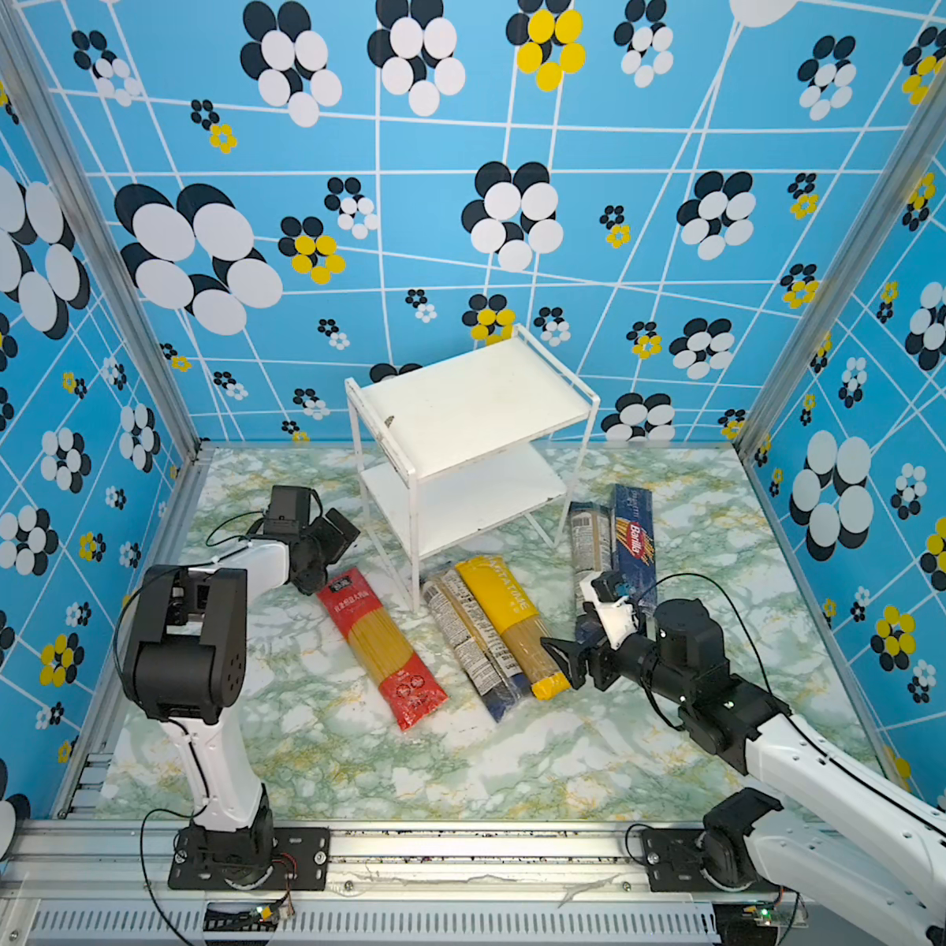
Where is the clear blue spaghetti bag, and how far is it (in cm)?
(456, 612), 94.2 cm
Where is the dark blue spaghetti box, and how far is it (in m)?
(627, 502), 1.083 m
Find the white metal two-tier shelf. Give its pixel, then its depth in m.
(454, 447), 0.766 m
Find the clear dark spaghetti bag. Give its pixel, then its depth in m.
(591, 525), 1.055 m
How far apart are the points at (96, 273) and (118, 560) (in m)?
0.48
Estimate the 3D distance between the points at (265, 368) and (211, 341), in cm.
10.5
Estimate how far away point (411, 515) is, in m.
0.77
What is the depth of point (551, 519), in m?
1.10
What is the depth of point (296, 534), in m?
0.81
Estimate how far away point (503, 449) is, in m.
0.77
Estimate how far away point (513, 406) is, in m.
0.81
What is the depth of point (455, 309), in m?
1.03
